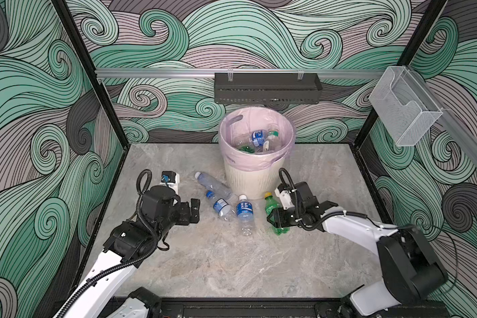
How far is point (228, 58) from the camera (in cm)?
93.0
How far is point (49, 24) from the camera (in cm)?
76.2
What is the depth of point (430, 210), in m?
0.832
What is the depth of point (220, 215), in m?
0.941
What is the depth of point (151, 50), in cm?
92.8
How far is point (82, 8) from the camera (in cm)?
80.1
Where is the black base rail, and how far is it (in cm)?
(171, 314), 75.9 cm
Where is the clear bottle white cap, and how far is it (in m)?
(211, 184), 1.025 m
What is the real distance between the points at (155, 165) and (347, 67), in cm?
92.4
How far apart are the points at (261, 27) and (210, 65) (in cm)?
23.7
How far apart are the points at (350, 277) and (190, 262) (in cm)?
55.2
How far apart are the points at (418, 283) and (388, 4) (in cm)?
83.5
